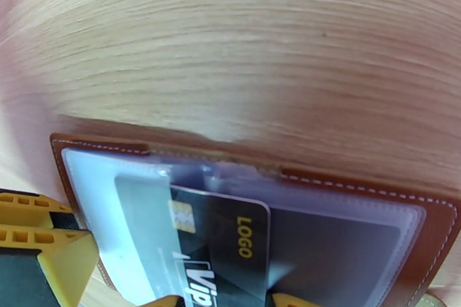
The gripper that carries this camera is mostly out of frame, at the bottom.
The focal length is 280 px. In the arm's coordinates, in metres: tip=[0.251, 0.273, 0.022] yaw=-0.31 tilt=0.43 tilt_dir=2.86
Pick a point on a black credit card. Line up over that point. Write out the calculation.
Black credit card: at (225, 258)
Where the gripper would land: (233, 295)
Error right in the picture ≈ -0.003 m
Error up in the picture ≈ 0.019 m
Picture right, in the arm's axes = (cos(yaw), sin(yaw)) = (cos(-0.31), sin(-0.31)) = (0.952, -0.305)
Picture up, in the arm's axes = (-sin(yaw), cos(yaw)) = (0.305, 0.952)
Move = error right × picture right + error up × picture up = -0.003 × (0.952, -0.305) + 0.019 × (0.305, 0.952) = (0.003, 0.019) m
Goal = tip + move = (0.251, 0.273) + (0.003, 0.019) = (0.254, 0.292) m
Length of the move = √(0.003² + 0.019²) = 0.019 m
Lined up before moving (within 0.02 m)? 0.019 < 0.02, so yes
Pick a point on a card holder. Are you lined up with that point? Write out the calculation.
Card holder: at (439, 226)
Where the gripper would land: (233, 295)
Error right in the picture ≈ 0.061 m
Error up in the picture ≈ 0.044 m
Picture right, in the arm's axes = (cos(yaw), sin(yaw)) = (cos(-0.31), sin(-0.31)) = (0.952, -0.305)
Picture up, in the arm's axes = (-sin(yaw), cos(yaw)) = (0.305, 0.952)
Move = error right × picture right + error up × picture up = 0.061 × (0.952, -0.305) + 0.044 × (0.305, 0.952) = (0.071, 0.023) m
Goal = tip + move = (0.251, 0.273) + (0.071, 0.023) = (0.322, 0.296) m
Length of the move = √(0.071² + 0.023²) = 0.075 m
Lined up (within 0.02 m)? 0.075 ≥ 0.02, so no
